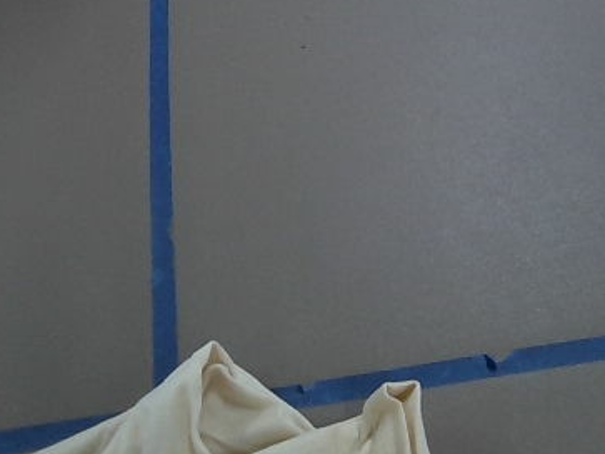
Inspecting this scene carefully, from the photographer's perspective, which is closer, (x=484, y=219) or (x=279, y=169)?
(x=484, y=219)

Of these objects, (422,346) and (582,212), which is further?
(582,212)

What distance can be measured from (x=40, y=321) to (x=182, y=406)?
3.20 inches

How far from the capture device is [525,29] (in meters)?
0.392

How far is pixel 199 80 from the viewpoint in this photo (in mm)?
395

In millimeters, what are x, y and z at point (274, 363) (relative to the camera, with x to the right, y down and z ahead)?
(-11, 54, 309)

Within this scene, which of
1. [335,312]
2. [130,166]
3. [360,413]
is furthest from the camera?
[130,166]

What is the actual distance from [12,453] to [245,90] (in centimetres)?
19.3

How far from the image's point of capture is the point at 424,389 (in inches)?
11.65

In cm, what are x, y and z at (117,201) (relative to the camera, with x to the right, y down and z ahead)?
(-8.3, -1.2, 36.1)

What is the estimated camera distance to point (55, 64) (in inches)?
16.22

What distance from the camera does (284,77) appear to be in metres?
0.391

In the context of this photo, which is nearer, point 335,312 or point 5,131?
point 335,312

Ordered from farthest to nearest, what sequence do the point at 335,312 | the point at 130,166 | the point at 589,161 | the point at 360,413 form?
the point at 130,166, the point at 589,161, the point at 335,312, the point at 360,413

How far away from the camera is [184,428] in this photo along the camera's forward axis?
0.284 m

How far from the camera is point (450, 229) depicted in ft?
1.092

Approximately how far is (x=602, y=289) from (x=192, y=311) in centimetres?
17.0

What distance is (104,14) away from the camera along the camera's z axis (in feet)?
1.408

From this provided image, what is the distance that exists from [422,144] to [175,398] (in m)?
0.160

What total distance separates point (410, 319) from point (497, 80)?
137 mm

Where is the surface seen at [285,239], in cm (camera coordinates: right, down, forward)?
(-0.7, 0.5, 34.0)

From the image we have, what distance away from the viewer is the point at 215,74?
1.303ft
